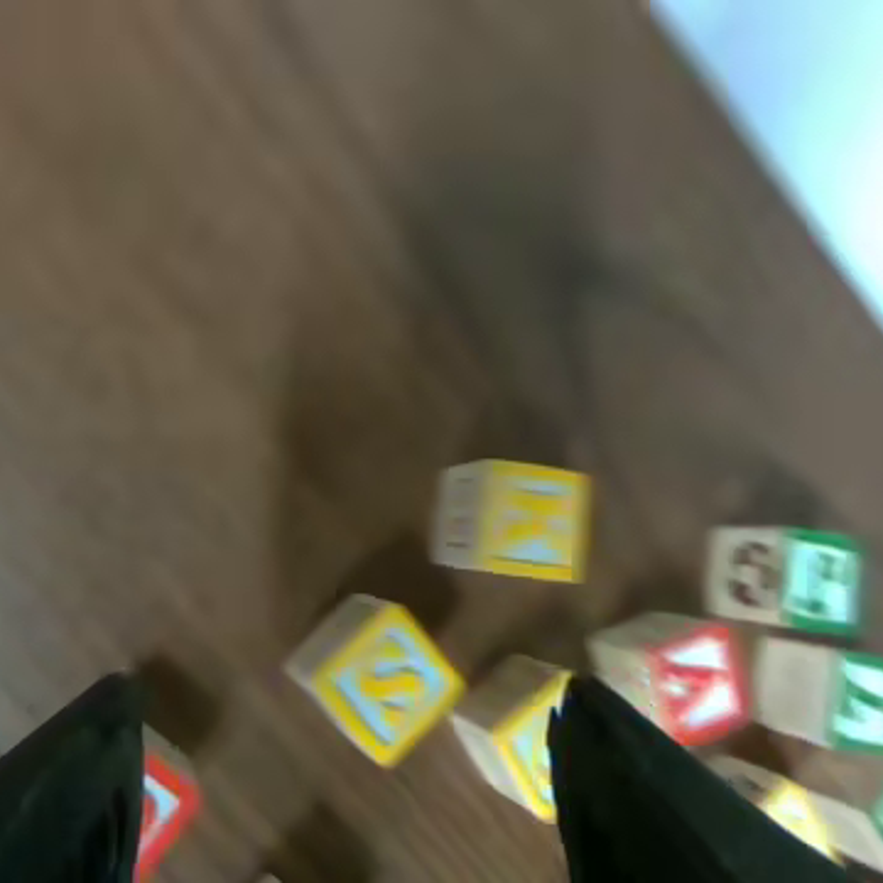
**Question:** Looking at the image, is the yellow cube seen at (501, 712) situated on the gripper's left or right?
**Answer:** right

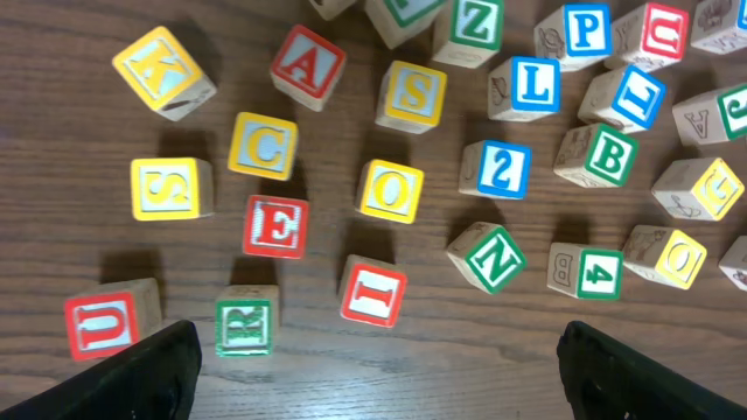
**Question:** Looking at the image, is the yellow cube seen at (265, 135) situated on the gripper's left or right?
**Answer:** left

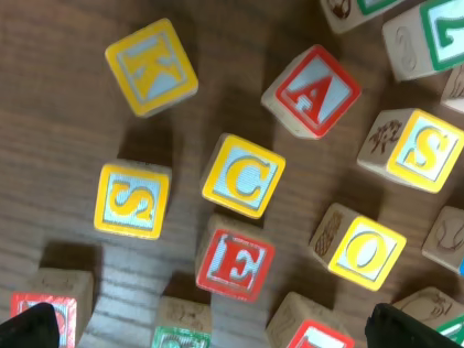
**Question:** Looking at the image, is the yellow-framed cube seen at (135, 182) situated on the gripper's left or right?
**Answer:** left

